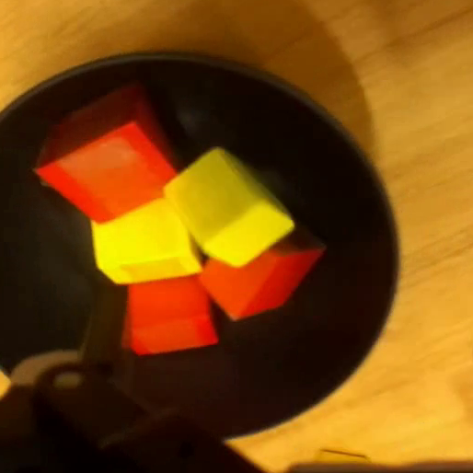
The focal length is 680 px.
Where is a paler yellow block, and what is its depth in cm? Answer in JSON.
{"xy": [228, 208], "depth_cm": 25.5}
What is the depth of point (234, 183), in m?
0.255
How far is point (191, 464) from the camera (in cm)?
8.6
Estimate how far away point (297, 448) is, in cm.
38.0
